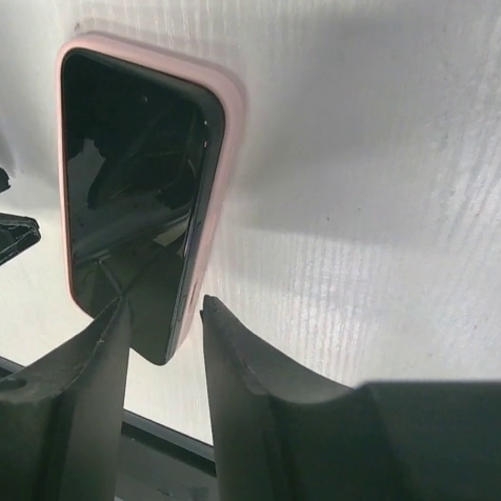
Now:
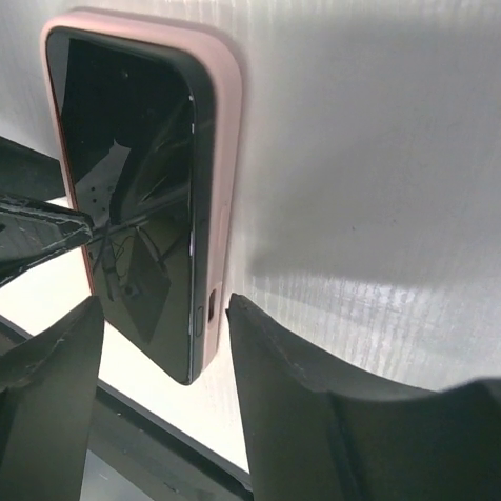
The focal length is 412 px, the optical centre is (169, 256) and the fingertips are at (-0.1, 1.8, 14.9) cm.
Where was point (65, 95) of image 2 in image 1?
[74, 112]
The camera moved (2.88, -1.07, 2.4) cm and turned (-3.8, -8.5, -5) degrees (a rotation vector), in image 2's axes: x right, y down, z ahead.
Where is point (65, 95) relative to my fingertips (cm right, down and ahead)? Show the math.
In image 1: (74, 112)
Lens distortion: small
Without the rotation = (74, 112) rotated by (3.8, 8.5, 5) degrees = (149, 79)
Shift in x = 149 − 65 = 84 px
Pixels from centre = 149 − 169 = -20 px
Depth = (focal length × move right − pixels from centre × move ahead) / shift = (412 × 2.88 − (-20) × 2.4) / 84 = (1186.56 − (-48)) / 84 = 1234.56 / 84 = 14.7 cm
Right of the camera = (x − centre x) × depth / focal length = (65 − 169) × 14.7 / 412 = -3.7 cm
Down from the camera = (y − centre y) × depth / focal length = (95 − 256) × 14.7 / 412 = -5.7 cm
Offset = (right, down, depth) − fingertips = (-3.7, -5.7, 14.7) − (-0.1, 1.8, 14.9) = (-3.6, -7.5, -0.2) cm
Between the fingers? no
